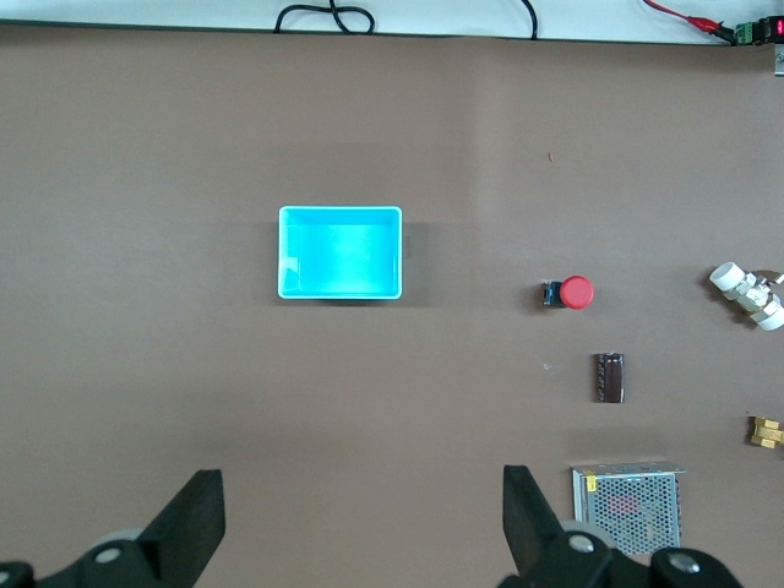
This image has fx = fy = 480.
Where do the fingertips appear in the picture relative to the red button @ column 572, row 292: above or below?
below
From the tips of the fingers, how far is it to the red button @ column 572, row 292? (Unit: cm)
44.7 centimeters
